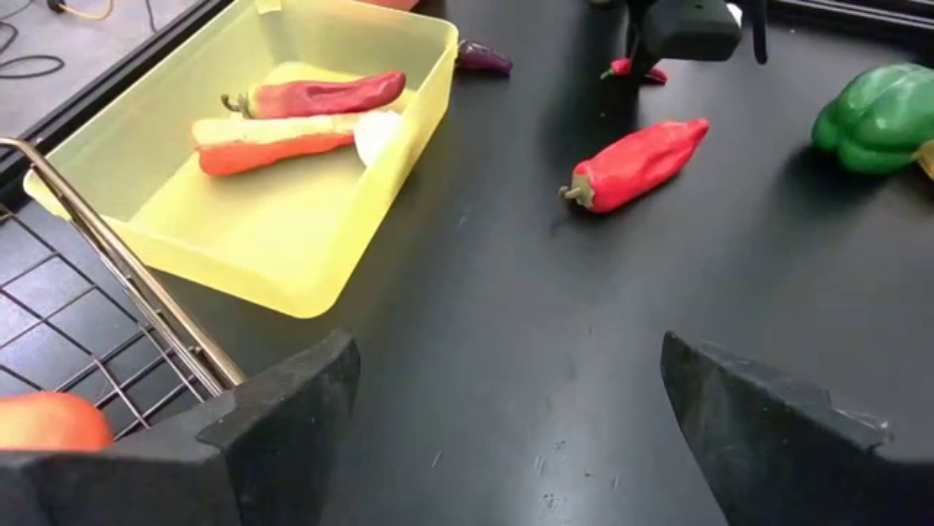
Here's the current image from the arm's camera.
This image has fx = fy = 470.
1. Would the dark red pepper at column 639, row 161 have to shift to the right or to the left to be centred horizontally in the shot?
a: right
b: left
b
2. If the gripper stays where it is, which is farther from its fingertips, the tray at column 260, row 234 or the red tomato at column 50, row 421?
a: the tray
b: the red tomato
a
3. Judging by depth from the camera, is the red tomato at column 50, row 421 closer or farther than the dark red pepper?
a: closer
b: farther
a
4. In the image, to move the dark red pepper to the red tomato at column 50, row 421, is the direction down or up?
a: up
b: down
b
